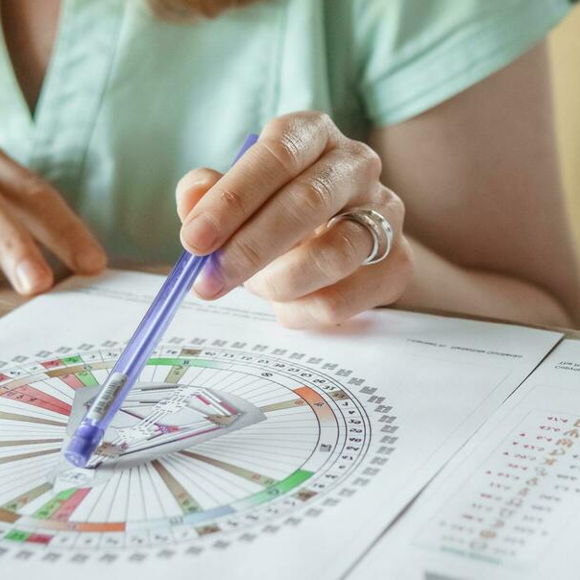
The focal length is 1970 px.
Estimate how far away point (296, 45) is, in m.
0.845
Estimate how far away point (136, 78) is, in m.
0.845
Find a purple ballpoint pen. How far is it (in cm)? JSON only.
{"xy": [137, 350], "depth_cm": 60.6}
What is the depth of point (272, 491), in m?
0.552
